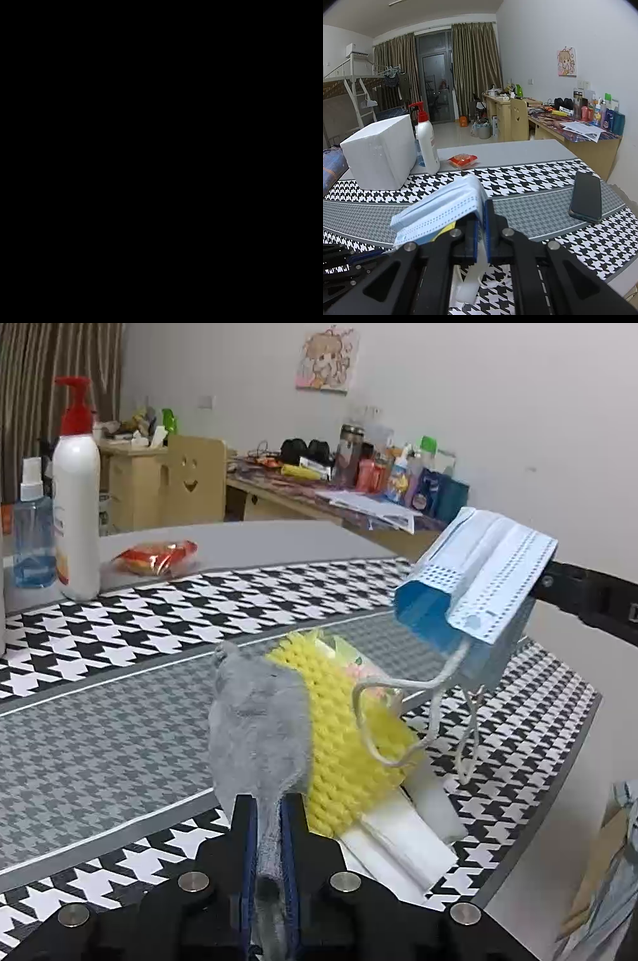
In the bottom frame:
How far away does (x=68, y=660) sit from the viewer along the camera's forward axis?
0.228m

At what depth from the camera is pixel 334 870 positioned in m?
0.078

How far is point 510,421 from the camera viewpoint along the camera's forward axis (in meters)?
0.948

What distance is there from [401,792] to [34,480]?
14.85 inches

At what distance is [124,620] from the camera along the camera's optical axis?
0.936 feet

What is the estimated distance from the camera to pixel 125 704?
21.0cm

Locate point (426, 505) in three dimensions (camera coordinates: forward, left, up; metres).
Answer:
(1.150, -0.345, 0.435)

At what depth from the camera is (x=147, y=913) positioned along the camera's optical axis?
5.6 cm

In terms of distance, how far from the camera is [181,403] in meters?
2.105

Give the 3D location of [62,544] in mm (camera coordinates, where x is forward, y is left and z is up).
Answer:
(267, 208, 90)

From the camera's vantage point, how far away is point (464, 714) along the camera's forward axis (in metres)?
0.287

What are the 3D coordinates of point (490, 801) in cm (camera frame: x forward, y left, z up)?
(21.5, -11.2, -9.5)

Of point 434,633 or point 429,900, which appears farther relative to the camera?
point 429,900

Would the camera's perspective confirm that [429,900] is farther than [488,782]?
No

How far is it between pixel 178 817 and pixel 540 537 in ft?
0.683

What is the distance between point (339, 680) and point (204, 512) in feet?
3.469

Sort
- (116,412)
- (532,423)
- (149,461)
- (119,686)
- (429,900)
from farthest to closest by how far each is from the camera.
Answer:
(116,412)
(149,461)
(532,423)
(119,686)
(429,900)

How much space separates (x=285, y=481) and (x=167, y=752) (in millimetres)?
1008

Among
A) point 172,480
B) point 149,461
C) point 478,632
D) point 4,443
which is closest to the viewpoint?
point 478,632

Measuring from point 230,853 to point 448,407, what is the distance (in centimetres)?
137.7

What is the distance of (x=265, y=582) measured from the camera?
40.1 centimetres

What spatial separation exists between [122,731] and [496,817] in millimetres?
228

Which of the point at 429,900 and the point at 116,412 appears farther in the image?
the point at 116,412
